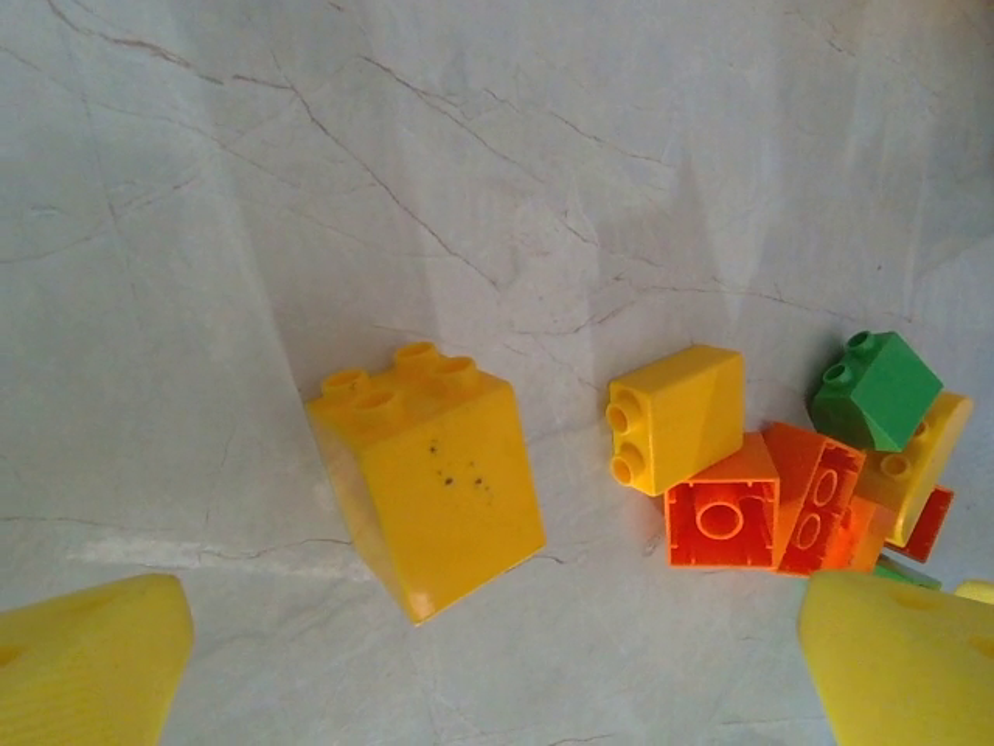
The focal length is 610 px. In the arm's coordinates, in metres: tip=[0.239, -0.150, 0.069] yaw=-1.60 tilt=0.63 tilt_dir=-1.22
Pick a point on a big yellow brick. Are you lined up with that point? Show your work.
Big yellow brick: at (427, 476)
Going straight down, the gripper lands at: (424, 547)
Gap right in the picture ~ 0.001 m
Gap up in the picture ~ 0.013 m
Picture right, in the arm's axes = (cos(yaw), sin(yaw)) = (cos(-1.60), sin(-1.60)) = (-0.029, -1.000)
Picture up, in the arm's axes = (-sin(yaw), cos(yaw)) = (1.000, -0.029)
Move = gap right * picture right + gap up * picture up = 0.001 * (-0.029, -1.000) + 0.013 * (1.000, -0.029) = (0.013, -0.001) m
Goal = tip + move = (0.239, -0.150) + (0.013, -0.001) = (0.252, -0.151) m
Distance to move = sqrt(0.013**2 + (-0.001)**2) = 0.013 m
Lined up (within 0.02 m)? 0.013 < 0.02, so yes
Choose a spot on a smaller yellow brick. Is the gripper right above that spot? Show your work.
Smaller yellow brick: at (676, 414)
Going straight down, the gripper lands at: (424, 547)
Gap right in the picture ~ 0.084 m
Gap up in the picture ~ 0.006 m
Picture right, in the arm's axes = (cos(yaw), sin(yaw)) = (cos(-1.60), sin(-1.60)) = (-0.029, -1.000)
Picture up, in the arm's axes = (-sin(yaw), cos(yaw)) = (1.000, -0.029)
Move = gap right * picture right + gap up * picture up = 0.084 * (-0.029, -1.000) + 0.006 * (1.000, -0.029) = (0.004, -0.084) m
Goal = tip + move = (0.239, -0.150) + (0.004, -0.084) = (0.243, -0.234) m
Distance to move = sqrt(0.004**2 + (-0.084)**2) = 0.084 m
Lined up (within 0.02 m)? 0.084 >= 0.02, so no
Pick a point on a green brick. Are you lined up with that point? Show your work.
Green brick: at (875, 386)
Going straight down, the gripper lands at: (424, 547)
Gap right in the picture ~ 0.176 m
Gap up in the picture ~ 0.003 m
Picture right, in the arm's axes = (cos(yaw), sin(yaw)) = (cos(-1.60), sin(-1.60)) = (-0.029, -1.000)
Picture up, in the arm's axes = (-sin(yaw), cos(yaw)) = (1.000, -0.029)
Move = gap right * picture right + gap up * picture up = 0.176 * (-0.029, -1.000) + 0.003 * (1.000, -0.029) = (-0.002, -0.176) m
Goal = tip + move = (0.239, -0.150) + (-0.002, -0.176) = (0.237, -0.326) m
Distance to move = sqrt((-0.002)**2 + (-0.176)**2) = 0.176 m
Lined up (within 0.02 m)? 0.176 >= 0.02, so no
